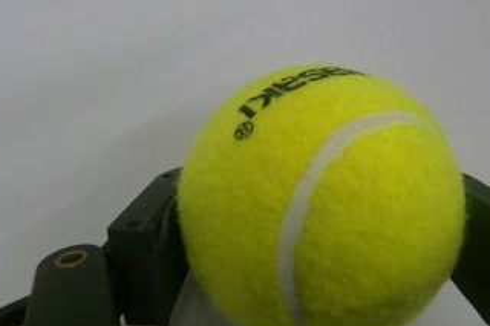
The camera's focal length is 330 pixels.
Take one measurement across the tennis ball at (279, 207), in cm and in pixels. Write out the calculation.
True size ≈ 6.2 cm
Edges: (178, 207), (463, 207)
Apparent size = 463 - 178 = 285 px
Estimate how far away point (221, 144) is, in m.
0.067
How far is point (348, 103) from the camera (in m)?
0.064
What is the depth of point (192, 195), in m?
0.071
